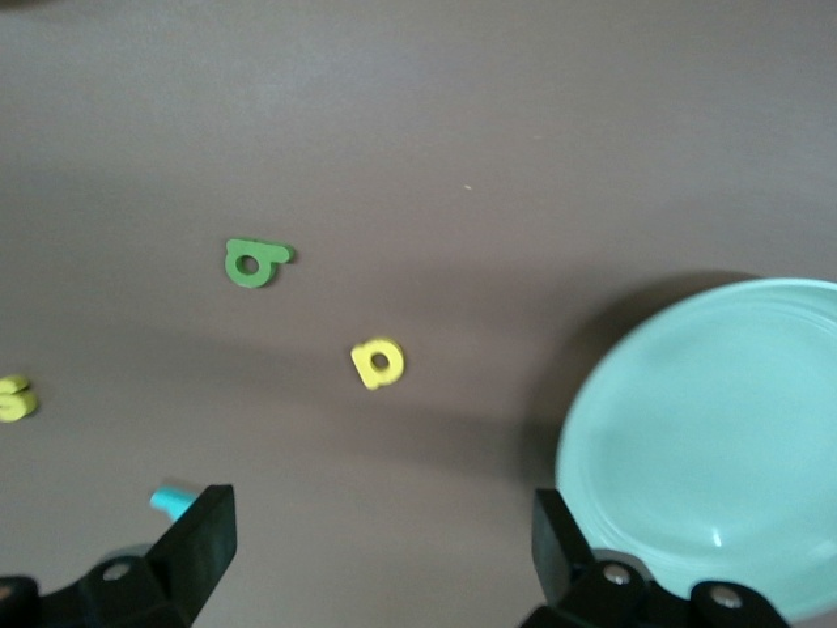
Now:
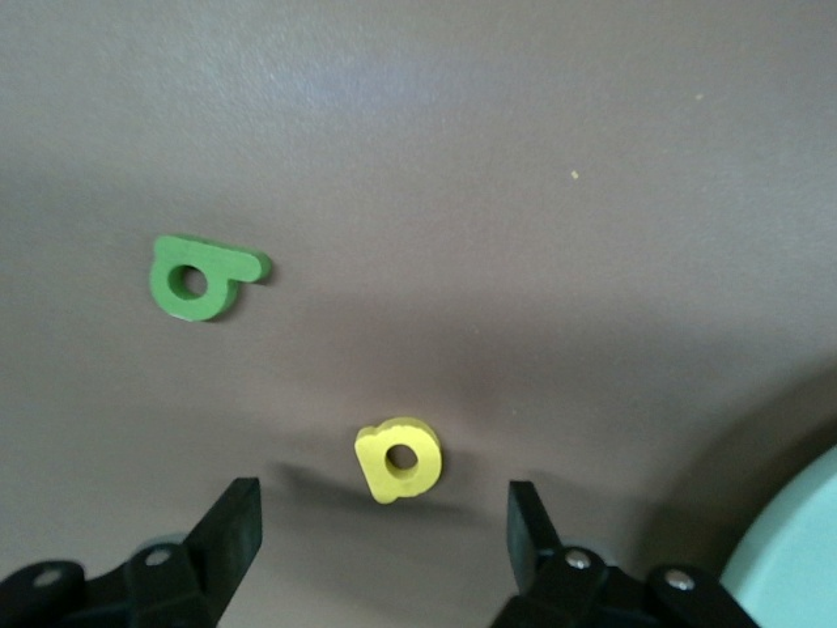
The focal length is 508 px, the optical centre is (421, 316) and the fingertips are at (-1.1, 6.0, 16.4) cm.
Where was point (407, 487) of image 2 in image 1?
[385, 379]
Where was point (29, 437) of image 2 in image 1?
[157, 363]
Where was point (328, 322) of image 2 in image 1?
[331, 283]
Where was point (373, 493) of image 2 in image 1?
[365, 384]
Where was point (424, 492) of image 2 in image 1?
[395, 382]
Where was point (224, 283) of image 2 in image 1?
[268, 264]
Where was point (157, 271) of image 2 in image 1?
[229, 259]
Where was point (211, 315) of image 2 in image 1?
[261, 284]
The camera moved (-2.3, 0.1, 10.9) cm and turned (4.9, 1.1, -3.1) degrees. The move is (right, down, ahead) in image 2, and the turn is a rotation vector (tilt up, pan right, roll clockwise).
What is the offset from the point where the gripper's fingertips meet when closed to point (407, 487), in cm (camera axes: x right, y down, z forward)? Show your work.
In image 1: (385, 379)
Lens distortion: small
Corrected for the turn = (385, 379) rotated by (-4.9, -1.1, 3.1) degrees = (370, 421)
Disparity in y = 421 - 487 = -66 px
Pixels from centre = 421 - 316 = 105 px
Depth = (focal length · move down - pixels from centre · move ahead) / disparity = (508 · 0.1 - 105 · 10.9) / (-66) = (50.8 - 1144.5) / (-66) = -1093.7 / (-66) = 16.6 cm
Right of the camera = (x - centre x) · depth / focal length = (407 - 421) · 16.6 / 508 = -0.5 cm
Down from the camera = (y - centre y) · depth / focal length = (487 - 316) · 16.6 / 508 = 5.6 cm
Offset = (right, down, depth) - fingertips = (-0.5, 5.6, 16.6) - (-1.1, 6.0, 16.4) = (0.6, -0.4, 0.2) cm
Is that point where the fingertips would close? yes
